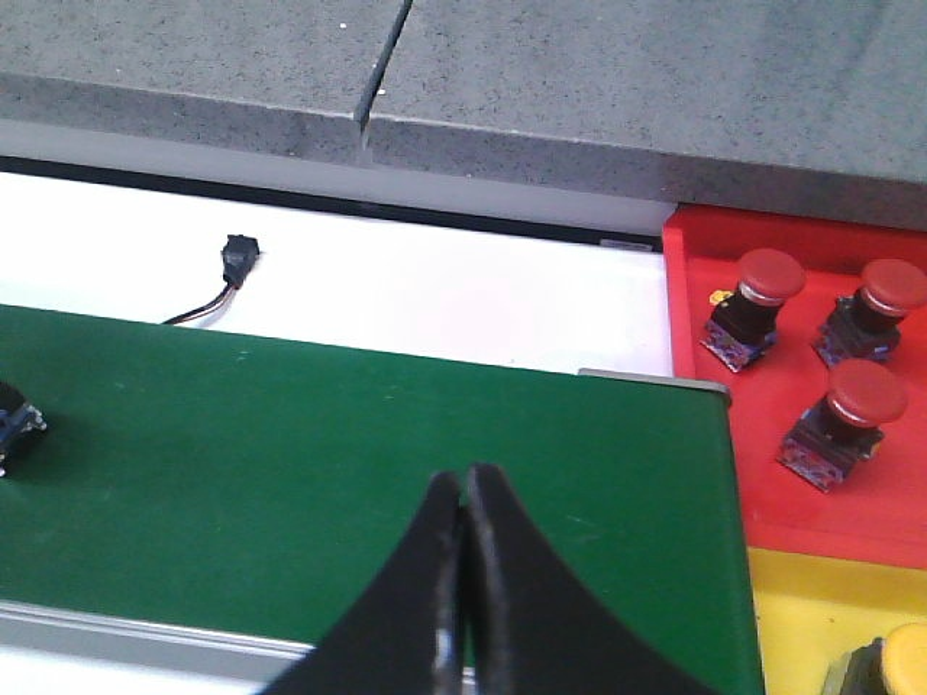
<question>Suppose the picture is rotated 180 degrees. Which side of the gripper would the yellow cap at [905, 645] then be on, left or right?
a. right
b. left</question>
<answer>b.</answer>
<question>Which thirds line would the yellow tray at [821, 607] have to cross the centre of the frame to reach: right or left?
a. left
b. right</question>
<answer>a.</answer>
